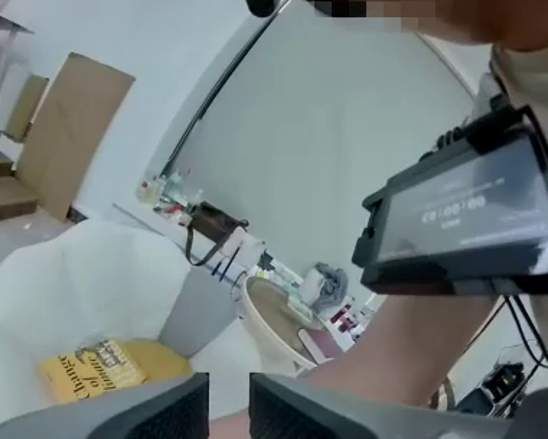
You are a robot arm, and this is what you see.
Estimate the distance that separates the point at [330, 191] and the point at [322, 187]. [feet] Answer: 0.2 feet
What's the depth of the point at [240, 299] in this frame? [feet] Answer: 2.8 feet
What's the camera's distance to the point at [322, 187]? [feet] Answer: 4.9 feet
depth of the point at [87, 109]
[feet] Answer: 3.4 feet
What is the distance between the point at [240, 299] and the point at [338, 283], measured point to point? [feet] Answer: 2.6 feet
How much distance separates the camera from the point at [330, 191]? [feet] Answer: 4.9 feet
